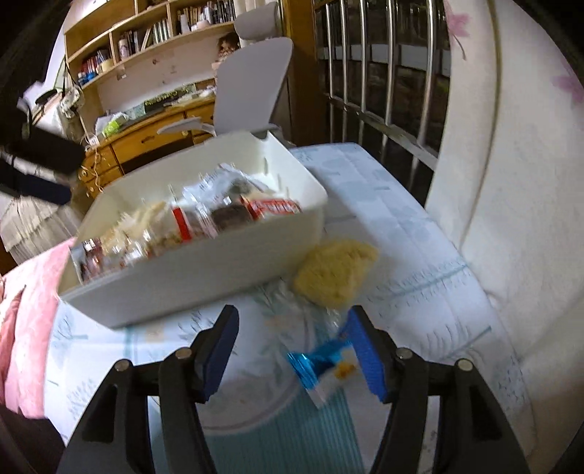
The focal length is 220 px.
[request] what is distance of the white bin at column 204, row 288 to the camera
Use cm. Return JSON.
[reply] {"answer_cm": 20.8}
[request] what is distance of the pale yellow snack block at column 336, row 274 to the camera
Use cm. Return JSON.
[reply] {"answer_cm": 20.6}
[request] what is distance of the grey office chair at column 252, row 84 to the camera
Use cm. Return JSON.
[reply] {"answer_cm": 65.2}
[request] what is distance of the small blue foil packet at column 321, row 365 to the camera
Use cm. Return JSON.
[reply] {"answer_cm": 15.9}
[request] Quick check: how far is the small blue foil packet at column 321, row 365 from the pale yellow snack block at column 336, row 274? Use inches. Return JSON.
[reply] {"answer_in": 3.3}
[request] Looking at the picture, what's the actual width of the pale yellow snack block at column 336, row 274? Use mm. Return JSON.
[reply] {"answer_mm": 62}
